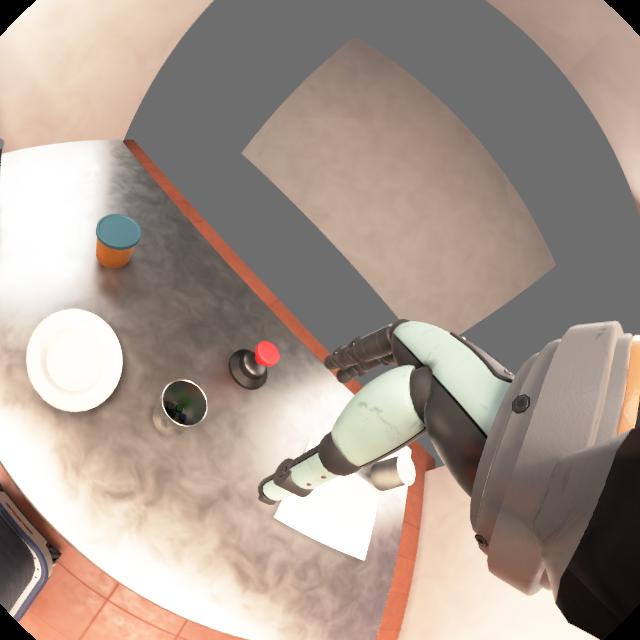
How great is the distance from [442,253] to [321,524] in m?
3.967

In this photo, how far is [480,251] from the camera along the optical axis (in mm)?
3363

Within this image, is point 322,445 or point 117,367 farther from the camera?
point 117,367

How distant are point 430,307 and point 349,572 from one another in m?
4.143

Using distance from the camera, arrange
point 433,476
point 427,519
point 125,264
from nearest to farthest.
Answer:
point 125,264
point 427,519
point 433,476

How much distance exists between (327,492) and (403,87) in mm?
4516

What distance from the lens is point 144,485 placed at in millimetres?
268

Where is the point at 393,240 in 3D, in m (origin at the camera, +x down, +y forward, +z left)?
(-1.230, 3.752, -1.138)

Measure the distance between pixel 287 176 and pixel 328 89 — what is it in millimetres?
1654

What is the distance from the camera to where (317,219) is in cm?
396.1

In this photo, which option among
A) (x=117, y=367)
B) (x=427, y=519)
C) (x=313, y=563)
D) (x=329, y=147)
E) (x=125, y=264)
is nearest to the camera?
(x=117, y=367)

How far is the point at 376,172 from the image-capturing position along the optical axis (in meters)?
3.350

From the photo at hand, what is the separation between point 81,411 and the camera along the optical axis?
254 millimetres

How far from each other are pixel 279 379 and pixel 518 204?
13.983 ft

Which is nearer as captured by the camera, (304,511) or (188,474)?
(188,474)

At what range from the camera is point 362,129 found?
10.122ft

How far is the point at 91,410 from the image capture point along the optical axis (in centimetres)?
26.8

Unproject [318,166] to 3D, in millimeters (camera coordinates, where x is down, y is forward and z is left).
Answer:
(-2405, 3549, 23)

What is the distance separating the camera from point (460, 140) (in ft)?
8.900

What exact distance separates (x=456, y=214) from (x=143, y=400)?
13.452 ft

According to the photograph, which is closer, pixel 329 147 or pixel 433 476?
pixel 433 476

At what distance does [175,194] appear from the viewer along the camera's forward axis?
1.966 metres

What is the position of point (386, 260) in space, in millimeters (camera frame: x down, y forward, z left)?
(-945, 3930, -1056)
